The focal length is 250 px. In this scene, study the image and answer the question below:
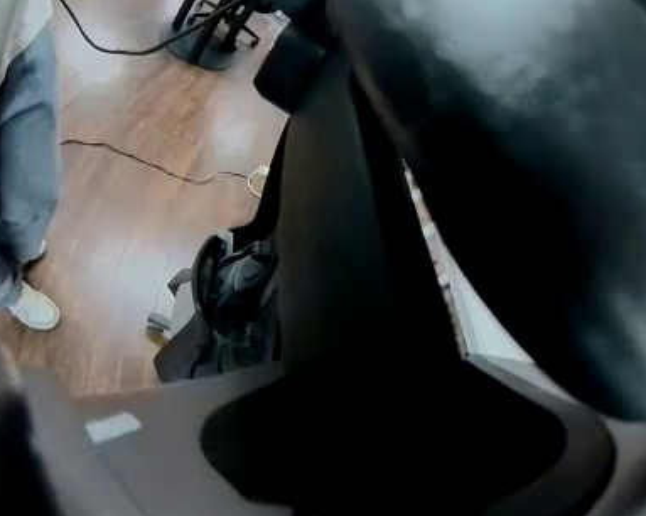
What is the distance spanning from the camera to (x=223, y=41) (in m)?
1.583

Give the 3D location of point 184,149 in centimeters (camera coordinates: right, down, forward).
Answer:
(-70.1, -49.9, 119.4)

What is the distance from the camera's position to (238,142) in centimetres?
142.5

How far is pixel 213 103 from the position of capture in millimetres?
1412

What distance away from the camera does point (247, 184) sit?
135.1 centimetres

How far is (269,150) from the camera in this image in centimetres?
155.9

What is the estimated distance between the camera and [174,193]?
1.091 m

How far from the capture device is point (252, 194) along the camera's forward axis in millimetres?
1347

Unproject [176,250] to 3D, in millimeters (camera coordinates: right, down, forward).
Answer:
(-581, -20, 1016)

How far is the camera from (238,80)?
163.3 centimetres

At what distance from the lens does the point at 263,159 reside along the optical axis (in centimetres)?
150.2
